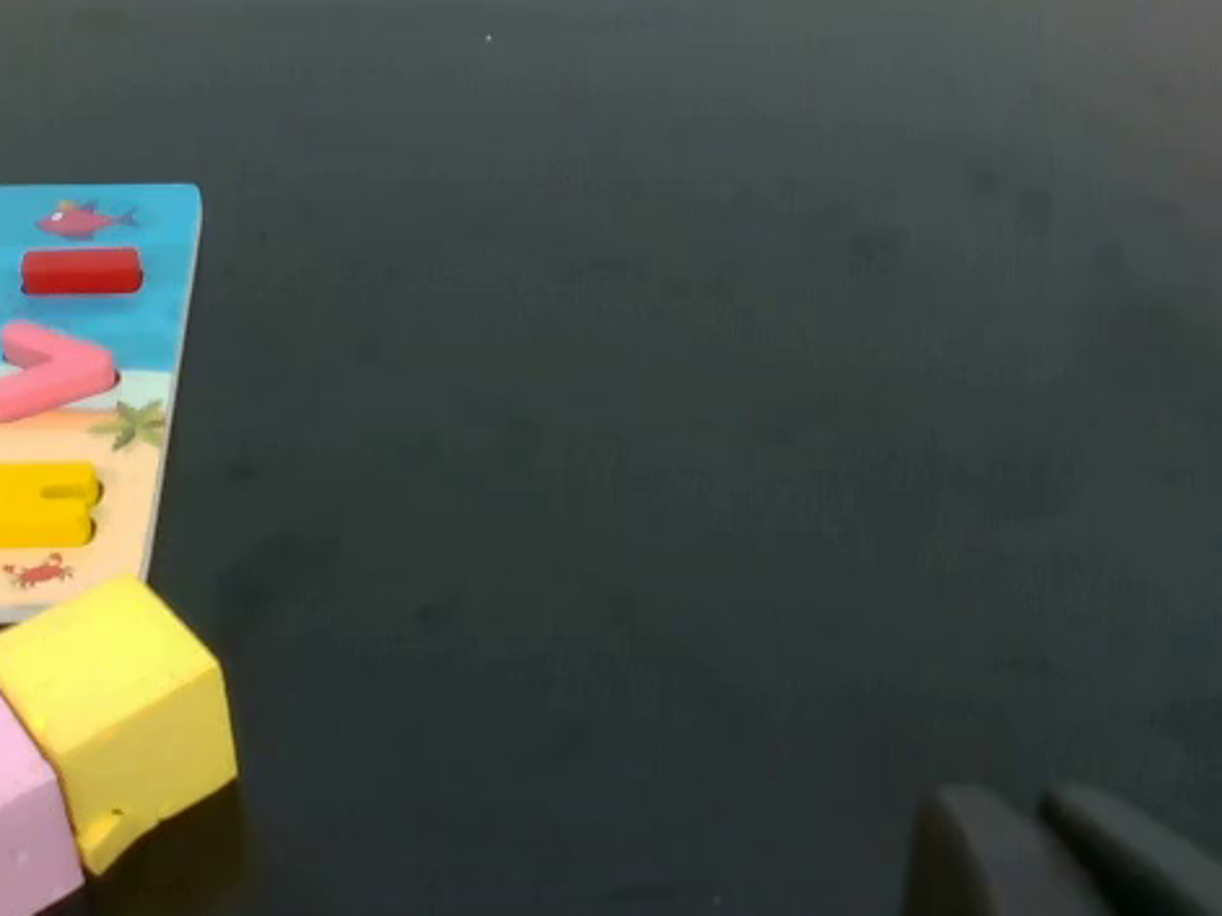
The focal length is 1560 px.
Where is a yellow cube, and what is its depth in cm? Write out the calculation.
Location: (112, 707)
Edge pixels: (67, 602), (176, 812)
Apparent size = √((176 − 67)² + (812 − 602)²) = 237 px
Actual size ≈ 4.5 cm
Distance = focal length × actual size / apparent size = 1560 × 4.5 / 237 = 29.6 cm
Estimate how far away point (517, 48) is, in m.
0.526
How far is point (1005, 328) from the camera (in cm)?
41.0
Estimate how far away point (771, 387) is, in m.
0.394
